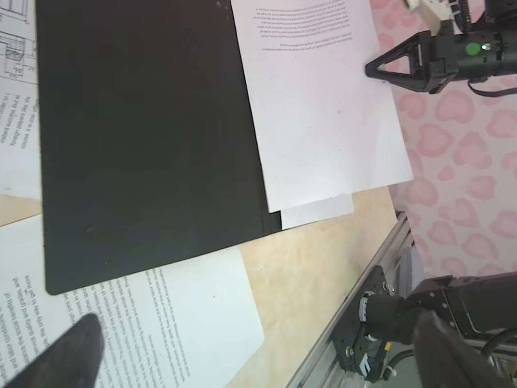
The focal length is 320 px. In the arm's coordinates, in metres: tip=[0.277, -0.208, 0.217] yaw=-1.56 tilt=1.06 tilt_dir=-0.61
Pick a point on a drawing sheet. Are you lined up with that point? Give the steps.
Drawing sheet: at (323, 112)
Where the gripper would land if it went straight down: (38, 294)
Offset right in the picture ~ 0.294 m
Offset up in the picture ~ 0.206 m
Picture right, in the arm's axes = (cos(yaw), sin(yaw)) = (cos(-1.56), sin(-1.56)) = (0.011, -1.000)
Picture up, in the arm's axes = (-sin(yaw), cos(yaw)) = (1.000, 0.011)
Move = offset right * picture right + offset up * picture up = 0.294 * (0.011, -1.000) + 0.206 * (1.000, 0.011) = (0.209, -0.292) m
New position = tip + move = (0.277, -0.208) + (0.209, -0.292) = (0.486, -0.500) m
Distance to move = sqrt(0.209**2 + (-0.292)**2) = 0.359 m
Lined up (within 0.02 m)? 0.359 >= 0.02, so no
